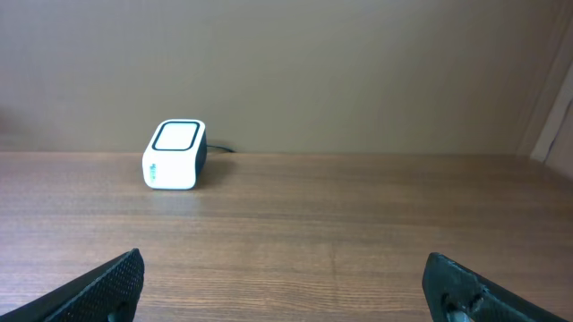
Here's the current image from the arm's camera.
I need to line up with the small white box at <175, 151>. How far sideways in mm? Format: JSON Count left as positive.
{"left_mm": 184}
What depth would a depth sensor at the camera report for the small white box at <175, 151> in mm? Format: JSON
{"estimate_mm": 487}
